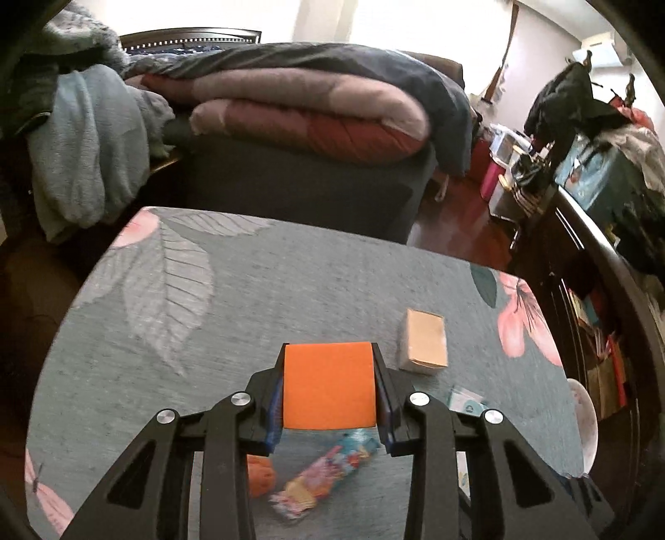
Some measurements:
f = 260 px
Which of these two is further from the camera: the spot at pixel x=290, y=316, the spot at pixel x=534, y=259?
spot at pixel x=534, y=259
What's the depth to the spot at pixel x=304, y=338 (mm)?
191
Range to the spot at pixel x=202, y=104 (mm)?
450
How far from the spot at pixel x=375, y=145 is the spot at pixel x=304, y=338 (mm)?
343
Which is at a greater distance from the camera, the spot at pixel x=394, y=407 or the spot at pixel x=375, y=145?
spot at pixel x=375, y=145
